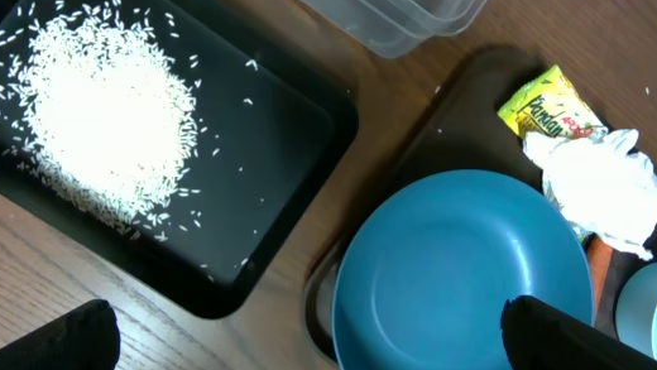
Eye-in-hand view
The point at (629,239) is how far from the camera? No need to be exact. I'd say 35 centimetres.
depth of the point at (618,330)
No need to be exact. Looks like 38 centimetres.
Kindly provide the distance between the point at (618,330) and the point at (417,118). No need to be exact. Straight line: 26 centimetres.
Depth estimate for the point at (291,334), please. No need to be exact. Roughly 32 centimetres from the viewpoint.
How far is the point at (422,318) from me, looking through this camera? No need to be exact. Depth: 34 centimetres.
